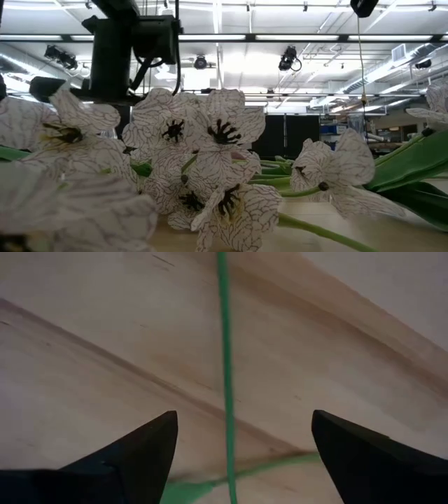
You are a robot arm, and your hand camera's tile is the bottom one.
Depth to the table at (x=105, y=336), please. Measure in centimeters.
12.3
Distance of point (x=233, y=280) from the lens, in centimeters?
11.2
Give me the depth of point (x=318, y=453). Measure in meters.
0.150
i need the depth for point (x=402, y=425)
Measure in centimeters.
14.2
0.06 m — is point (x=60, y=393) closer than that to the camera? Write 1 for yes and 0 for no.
0
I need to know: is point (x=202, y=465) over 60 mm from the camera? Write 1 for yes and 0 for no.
1
